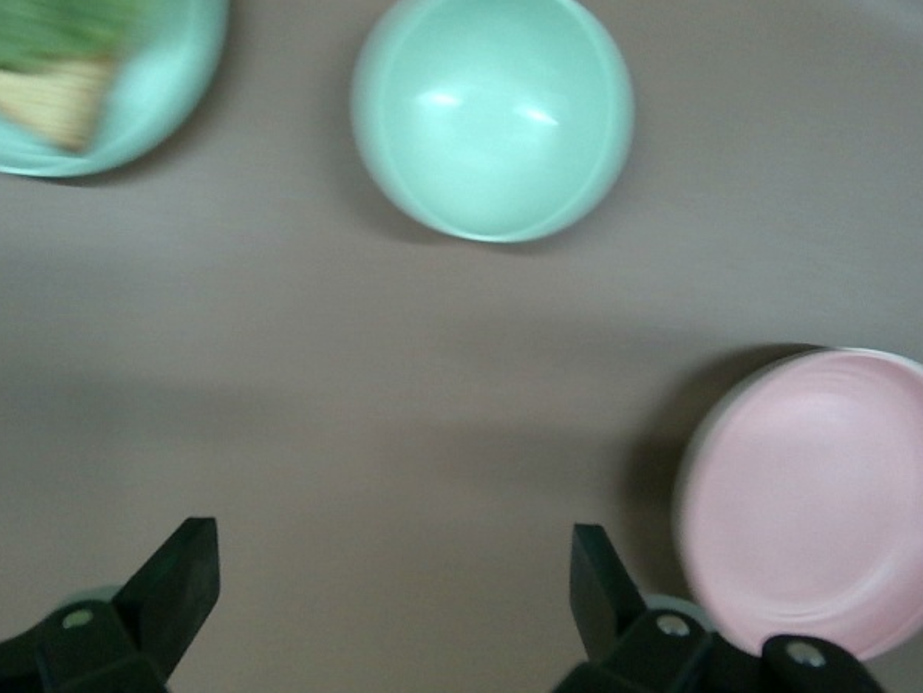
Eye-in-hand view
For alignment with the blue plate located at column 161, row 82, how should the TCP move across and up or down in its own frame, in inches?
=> In the end effector's frame, pointing the fingers straight at the blue plate located at column 161, row 82 calls for a shift of 5.8 inches left and 7.4 inches up.
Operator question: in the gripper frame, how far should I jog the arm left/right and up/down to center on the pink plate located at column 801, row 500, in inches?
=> It's 9.5 inches right and 2.5 inches down in the gripper's frame.
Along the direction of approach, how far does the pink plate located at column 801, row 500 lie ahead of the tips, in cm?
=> Looks like 20.6 centimetres.
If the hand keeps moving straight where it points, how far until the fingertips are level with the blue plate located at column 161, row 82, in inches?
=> About 7.7 inches.
